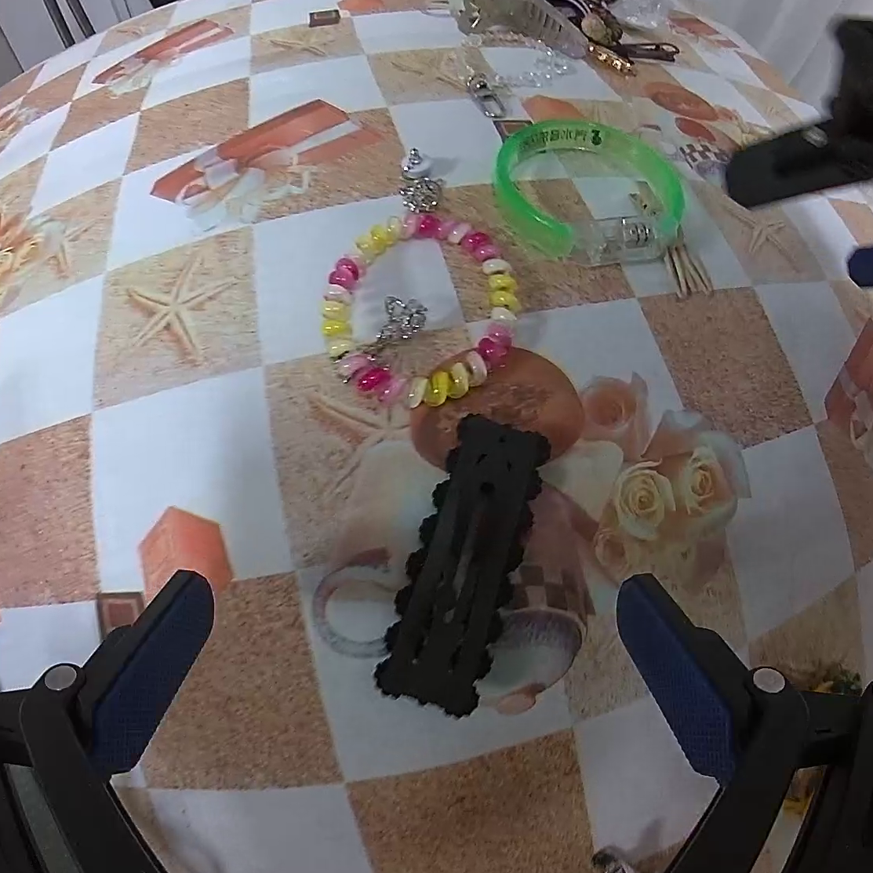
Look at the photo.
Let's figure out how wide the black scalloped hair clip seen at x=470, y=549 is. Roughly is fine. Close to 3 cm.
